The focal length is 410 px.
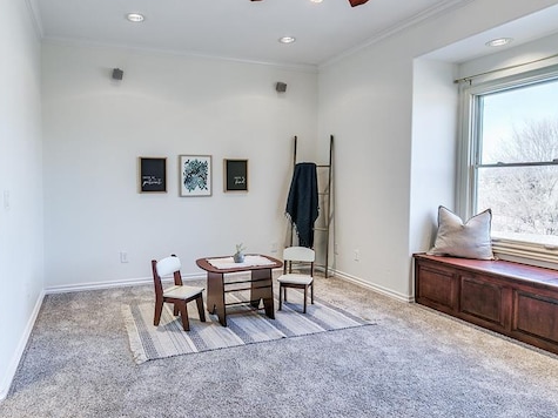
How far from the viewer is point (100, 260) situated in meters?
4.88

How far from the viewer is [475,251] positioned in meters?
4.09

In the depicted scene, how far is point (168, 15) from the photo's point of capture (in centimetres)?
395

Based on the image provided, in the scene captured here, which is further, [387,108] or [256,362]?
[387,108]

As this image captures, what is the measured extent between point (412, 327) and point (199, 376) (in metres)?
1.99

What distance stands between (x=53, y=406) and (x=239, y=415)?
3.52ft

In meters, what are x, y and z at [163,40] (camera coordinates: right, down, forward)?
(-1.37, -2.00, 4.67)

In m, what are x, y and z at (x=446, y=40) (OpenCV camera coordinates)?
(1.60, -1.61, 3.82)

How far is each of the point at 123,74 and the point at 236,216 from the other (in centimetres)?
231

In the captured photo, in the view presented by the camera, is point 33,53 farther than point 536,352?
Yes

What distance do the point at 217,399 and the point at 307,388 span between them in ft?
1.85

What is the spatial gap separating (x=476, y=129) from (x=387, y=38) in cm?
141

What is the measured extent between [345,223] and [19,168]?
3719 millimetres

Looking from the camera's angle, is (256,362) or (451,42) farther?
(451,42)

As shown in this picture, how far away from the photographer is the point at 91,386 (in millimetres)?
2584

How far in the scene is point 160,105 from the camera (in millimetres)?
5041

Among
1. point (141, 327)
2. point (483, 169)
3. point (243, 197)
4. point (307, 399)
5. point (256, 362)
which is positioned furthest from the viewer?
point (243, 197)

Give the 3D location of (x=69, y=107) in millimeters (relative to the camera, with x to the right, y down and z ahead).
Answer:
(-2443, -1190, 4611)

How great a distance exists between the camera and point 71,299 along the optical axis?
4403 mm

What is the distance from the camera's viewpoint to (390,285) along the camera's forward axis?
15.2ft

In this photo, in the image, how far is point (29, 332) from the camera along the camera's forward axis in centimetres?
340

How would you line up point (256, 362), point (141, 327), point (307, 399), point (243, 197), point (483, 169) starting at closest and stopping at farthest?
point (307, 399) → point (256, 362) → point (141, 327) → point (483, 169) → point (243, 197)

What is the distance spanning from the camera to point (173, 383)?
8.68ft
